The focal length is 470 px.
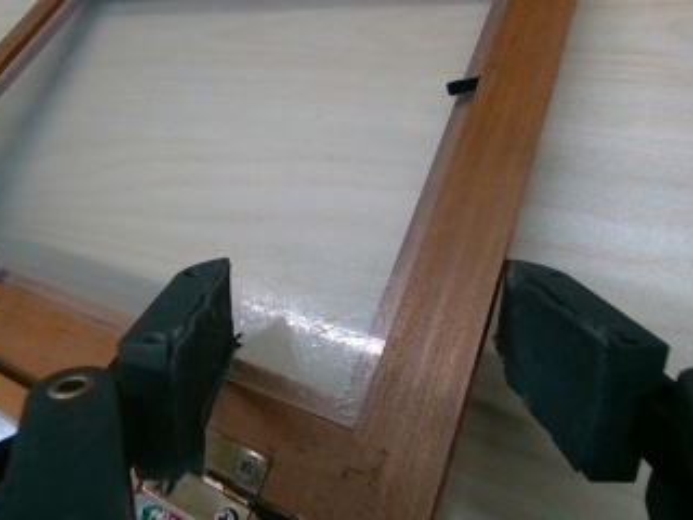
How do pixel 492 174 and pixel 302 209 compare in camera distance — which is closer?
pixel 492 174

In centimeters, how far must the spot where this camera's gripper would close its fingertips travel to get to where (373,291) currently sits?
3.5

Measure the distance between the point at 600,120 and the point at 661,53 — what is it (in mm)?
27

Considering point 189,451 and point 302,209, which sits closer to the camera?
point 189,451

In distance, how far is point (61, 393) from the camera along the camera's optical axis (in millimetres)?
61

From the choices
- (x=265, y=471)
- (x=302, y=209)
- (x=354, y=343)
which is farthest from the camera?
(x=302, y=209)

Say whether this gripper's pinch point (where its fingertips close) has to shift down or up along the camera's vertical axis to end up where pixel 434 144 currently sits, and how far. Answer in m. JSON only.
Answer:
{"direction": "up", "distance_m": 0.045}

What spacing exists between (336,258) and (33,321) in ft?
0.28

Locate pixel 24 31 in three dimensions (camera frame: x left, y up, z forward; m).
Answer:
(0.161, 0.114, 0.226)

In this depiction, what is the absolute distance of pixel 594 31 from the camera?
0.501 feet

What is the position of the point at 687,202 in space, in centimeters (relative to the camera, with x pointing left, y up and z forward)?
(-9.0, 1.5, 12.8)

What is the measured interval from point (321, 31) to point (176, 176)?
84 millimetres

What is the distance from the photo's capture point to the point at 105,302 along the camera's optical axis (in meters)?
0.18

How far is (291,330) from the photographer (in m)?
0.15

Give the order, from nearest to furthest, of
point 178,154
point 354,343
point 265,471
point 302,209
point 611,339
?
point 611,339
point 265,471
point 354,343
point 302,209
point 178,154

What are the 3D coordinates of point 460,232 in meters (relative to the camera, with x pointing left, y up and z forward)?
(-0.021, 0.005, 0.088)

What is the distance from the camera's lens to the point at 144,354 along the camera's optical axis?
65mm

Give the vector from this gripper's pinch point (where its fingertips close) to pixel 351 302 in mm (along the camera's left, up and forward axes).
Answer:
(2, -7, 35)

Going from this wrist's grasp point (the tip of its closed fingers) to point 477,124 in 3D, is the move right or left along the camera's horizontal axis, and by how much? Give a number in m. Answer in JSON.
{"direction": "right", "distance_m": 0.024}

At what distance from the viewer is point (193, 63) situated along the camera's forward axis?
212mm

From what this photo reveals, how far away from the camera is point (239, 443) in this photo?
85mm

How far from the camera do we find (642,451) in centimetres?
6.8

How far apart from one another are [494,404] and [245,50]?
17.2 cm

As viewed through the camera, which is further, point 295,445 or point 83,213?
point 83,213

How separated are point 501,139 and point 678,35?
0.09m

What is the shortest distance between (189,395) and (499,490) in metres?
0.09

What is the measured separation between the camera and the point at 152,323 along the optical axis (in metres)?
0.07
